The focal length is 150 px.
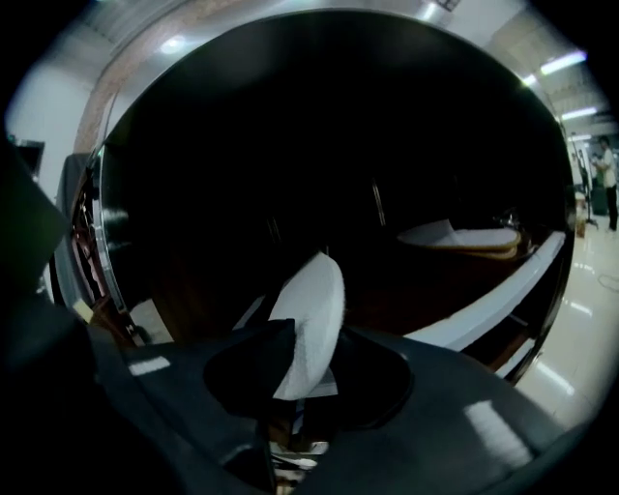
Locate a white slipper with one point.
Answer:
(311,319)

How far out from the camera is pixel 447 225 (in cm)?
23.0

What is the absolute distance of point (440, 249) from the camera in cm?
21.9
